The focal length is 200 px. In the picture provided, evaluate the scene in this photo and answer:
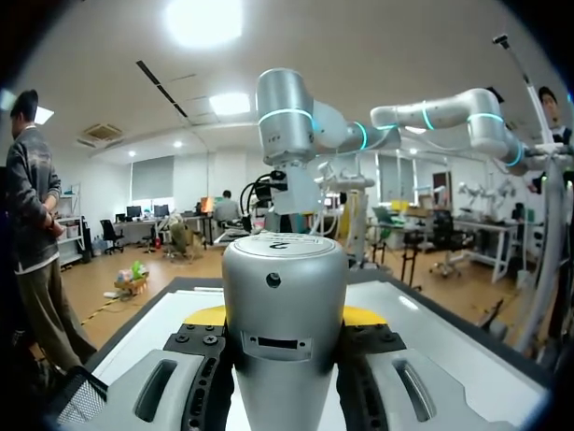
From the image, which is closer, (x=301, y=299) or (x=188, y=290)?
(x=301, y=299)

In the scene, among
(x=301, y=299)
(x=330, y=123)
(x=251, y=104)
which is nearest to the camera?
(x=301, y=299)

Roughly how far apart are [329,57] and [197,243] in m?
3.685

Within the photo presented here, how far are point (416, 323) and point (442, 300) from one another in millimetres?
1917

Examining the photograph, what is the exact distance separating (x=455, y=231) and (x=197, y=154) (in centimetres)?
566.2

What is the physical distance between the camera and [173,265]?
301.2 cm

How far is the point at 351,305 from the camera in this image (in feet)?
1.245

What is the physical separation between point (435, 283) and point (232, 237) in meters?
2.392

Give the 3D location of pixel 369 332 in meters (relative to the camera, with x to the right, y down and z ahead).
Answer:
(0.035, 0.050, 0.069)

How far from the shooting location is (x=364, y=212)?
2.085 m

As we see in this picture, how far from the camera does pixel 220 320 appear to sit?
0.082 m

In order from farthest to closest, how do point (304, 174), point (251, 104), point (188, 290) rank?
point (251, 104)
point (188, 290)
point (304, 174)

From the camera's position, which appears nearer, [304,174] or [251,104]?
[304,174]

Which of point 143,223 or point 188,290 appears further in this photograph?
point 143,223

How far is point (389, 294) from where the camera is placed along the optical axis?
40.4 cm

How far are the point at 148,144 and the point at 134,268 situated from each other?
10.520 feet

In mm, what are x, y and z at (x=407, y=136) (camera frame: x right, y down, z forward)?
(2672, -1777, 3573)

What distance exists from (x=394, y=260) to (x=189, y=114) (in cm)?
434.2

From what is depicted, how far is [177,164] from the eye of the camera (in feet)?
14.442

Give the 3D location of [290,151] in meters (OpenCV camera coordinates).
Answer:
(0.006, -0.100, 0.300)

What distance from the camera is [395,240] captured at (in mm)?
3551

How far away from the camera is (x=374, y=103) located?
2.668 metres

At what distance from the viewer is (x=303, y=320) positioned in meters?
0.063
